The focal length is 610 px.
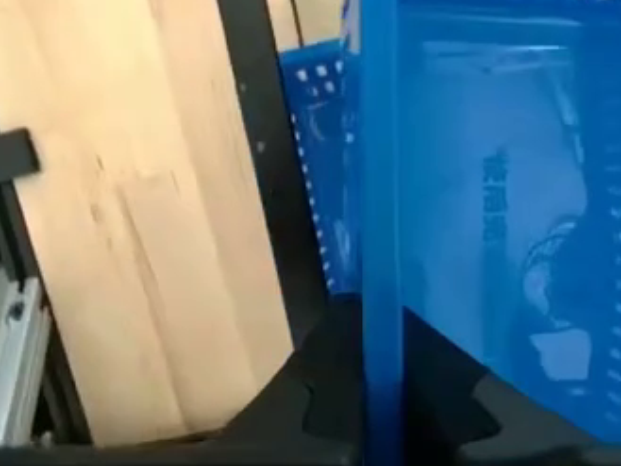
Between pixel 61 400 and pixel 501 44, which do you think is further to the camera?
pixel 61 400

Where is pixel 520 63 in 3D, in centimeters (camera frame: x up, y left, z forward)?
(6.0, -7.4, 21.3)

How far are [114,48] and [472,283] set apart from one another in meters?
0.226

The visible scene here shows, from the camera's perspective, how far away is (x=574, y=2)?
0.667ft

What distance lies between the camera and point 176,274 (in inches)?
13.38

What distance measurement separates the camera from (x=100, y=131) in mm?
332

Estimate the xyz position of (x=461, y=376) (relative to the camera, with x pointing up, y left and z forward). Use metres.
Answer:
(-0.017, -0.018, 0.074)

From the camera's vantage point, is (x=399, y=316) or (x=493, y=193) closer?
(x=399, y=316)

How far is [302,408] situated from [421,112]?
158 mm

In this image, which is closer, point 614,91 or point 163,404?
point 614,91

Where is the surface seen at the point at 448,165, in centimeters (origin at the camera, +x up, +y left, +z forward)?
(2.4, -4.8, 21.2)

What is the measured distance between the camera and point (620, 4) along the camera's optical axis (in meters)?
0.206

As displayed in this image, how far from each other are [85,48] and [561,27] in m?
0.239

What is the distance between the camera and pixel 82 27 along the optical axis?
1.062ft

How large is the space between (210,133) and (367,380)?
0.265 meters

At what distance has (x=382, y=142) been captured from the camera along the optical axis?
7.7 centimetres

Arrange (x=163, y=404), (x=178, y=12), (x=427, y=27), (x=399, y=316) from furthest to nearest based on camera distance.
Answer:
(x=163, y=404) → (x=178, y=12) → (x=427, y=27) → (x=399, y=316)

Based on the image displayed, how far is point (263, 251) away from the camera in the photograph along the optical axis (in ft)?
1.087

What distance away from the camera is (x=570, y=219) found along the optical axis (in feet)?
0.728

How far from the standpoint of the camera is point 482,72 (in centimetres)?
21.0

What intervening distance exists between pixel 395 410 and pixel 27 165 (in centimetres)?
31.2

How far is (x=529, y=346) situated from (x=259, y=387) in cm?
16.8

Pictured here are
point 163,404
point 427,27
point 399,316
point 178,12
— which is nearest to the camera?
point 399,316
